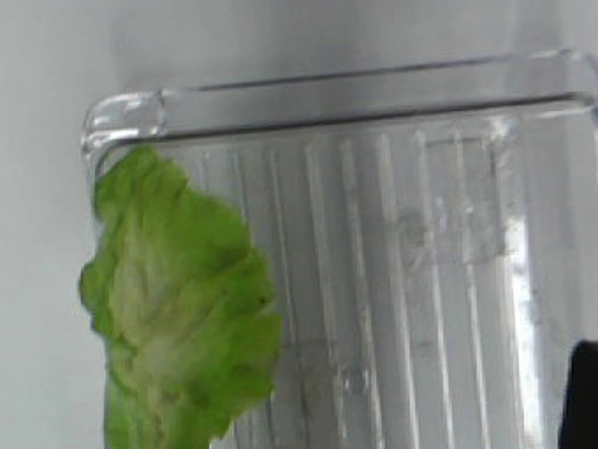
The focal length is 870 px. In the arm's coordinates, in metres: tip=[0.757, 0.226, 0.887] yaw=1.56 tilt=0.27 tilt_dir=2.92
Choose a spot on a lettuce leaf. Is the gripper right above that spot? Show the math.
Lettuce leaf: pixel (175, 287)
Where the gripper would land: (226, 239)
Offset right in the image ≈ -0.015 m
Offset up in the image ≈ -0.012 m
Image right, in the arm's axes = (cos(yaw), sin(yaw)) = (cos(1.56), sin(1.56)) = (0.011, 1.000)
Image up, in the arm's axes = (-sin(yaw), cos(yaw)) = (-1.000, 0.011)
Move = offset right × image right + offset up × image up = -0.015 × (0.011, 1.000) + (-0.012) × (-1.000, 0.011) = (0.012, -0.015) m
New position = tip + move = (0.757, 0.226) + (0.012, -0.015) = (0.769, 0.211) m
Length of the move = √(0.012² + (-0.015)²) = 0.019 m
Lined up (within 0.02 m)? 0.019 < 0.02, so yes
